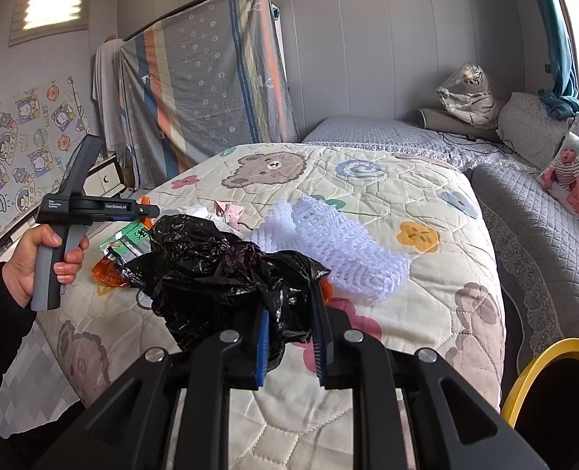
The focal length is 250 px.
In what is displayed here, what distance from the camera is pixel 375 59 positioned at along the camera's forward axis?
1515 millimetres

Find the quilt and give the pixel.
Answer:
(431, 294)

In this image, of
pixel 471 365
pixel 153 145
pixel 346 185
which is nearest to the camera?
pixel 471 365

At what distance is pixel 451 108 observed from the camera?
4.393 ft

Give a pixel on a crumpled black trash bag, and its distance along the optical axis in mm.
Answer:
(228, 271), 123 mm

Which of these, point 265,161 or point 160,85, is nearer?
point 265,161

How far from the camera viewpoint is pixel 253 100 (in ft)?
4.940

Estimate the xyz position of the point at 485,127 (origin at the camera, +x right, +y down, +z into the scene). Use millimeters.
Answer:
(1501, -805, 1283)

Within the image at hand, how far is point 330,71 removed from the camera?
1.682m

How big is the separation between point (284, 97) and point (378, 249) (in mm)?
1670

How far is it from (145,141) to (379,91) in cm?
214.6

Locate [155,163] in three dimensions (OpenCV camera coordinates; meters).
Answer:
(-1.278, -0.667, 2.013)

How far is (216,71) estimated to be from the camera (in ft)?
4.688

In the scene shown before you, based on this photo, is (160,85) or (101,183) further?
(101,183)

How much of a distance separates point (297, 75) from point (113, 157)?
6.906 feet

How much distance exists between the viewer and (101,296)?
0.822 feet

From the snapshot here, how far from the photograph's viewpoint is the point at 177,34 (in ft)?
4.174

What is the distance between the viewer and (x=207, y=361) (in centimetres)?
6.4

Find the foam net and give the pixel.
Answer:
(332, 243)
